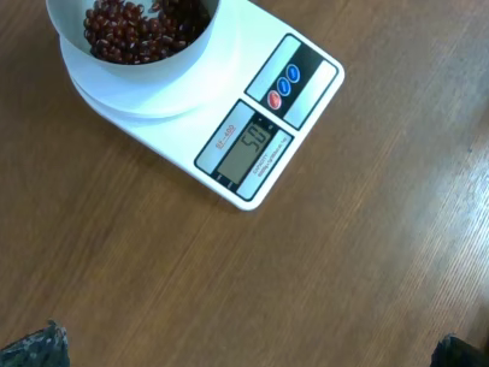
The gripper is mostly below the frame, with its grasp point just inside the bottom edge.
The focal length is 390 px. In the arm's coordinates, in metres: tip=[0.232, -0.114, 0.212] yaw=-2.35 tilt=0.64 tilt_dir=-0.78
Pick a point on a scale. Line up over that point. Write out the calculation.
Scale: at (222, 113)
Where the gripper would land: (254, 308)
Gap right in the image ≈ -0.028 m
Gap up in the image ≈ 0.155 m
Image right, in the arm's axes = (cos(yaw), sin(yaw)) = (cos(-2.35), sin(-2.35)) = (-0.703, -0.711)
Image up, in the arm's axes = (-sin(yaw), cos(yaw)) = (0.711, -0.703)
Move = gap right × image right + gap up × image up = -0.028 × (-0.703, -0.711) + 0.155 × (0.711, -0.703) = (0.130, -0.089) m
Target = tip + move = (0.232, -0.114) + (0.130, -0.089) = (0.362, -0.203) m
Length of the move = √(0.130² + (-0.089)²) = 0.158 m
Lined up already (within 0.02 m)? 0.158 ≥ 0.02, so no
